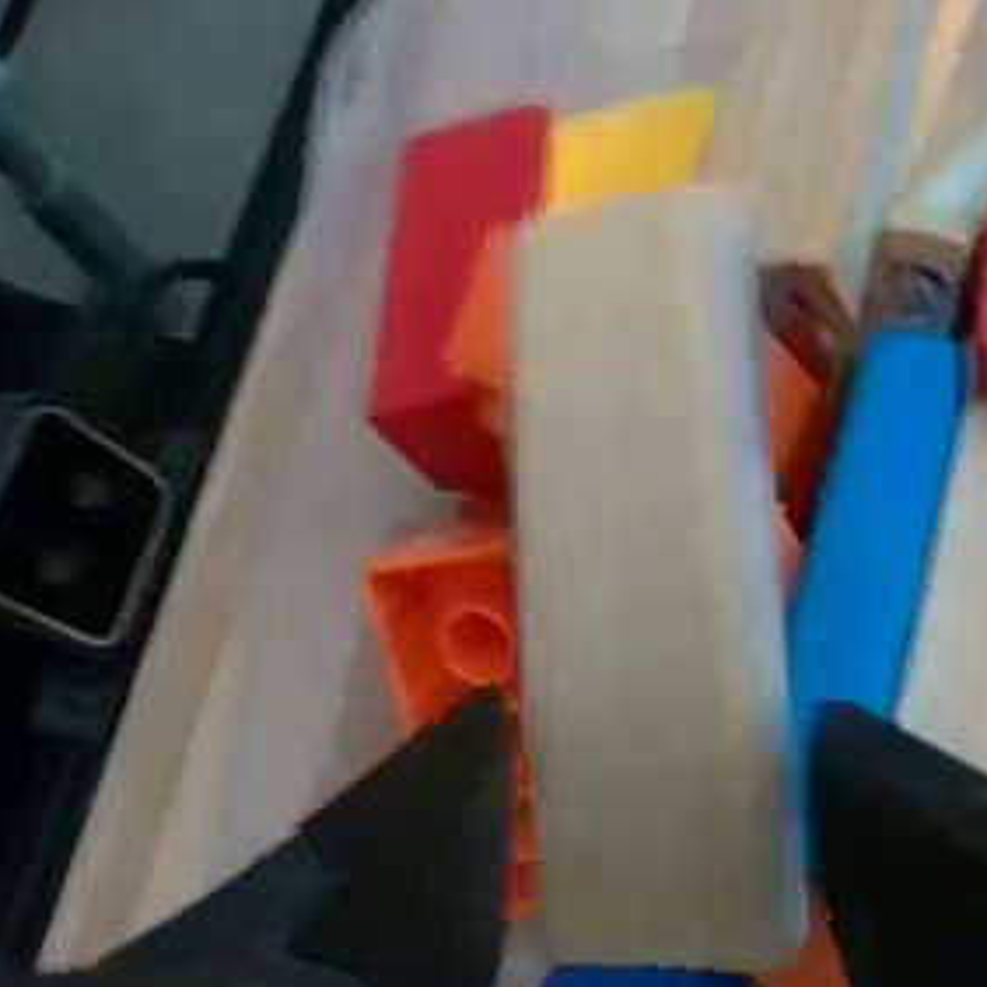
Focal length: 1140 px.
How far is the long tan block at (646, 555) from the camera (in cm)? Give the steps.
True span ~ 7.6 cm
Opposite edges: (622, 198), (675, 966)
Span in the image = sqrt((675 - 622)**2 + (966 - 198)**2) = 770 px
Depth = focal length * true span / span in the image = 1140 * 7.6 / 770 = 11.3 cm
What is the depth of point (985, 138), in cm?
17.4
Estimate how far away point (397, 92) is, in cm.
31.8
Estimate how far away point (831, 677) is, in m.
0.148
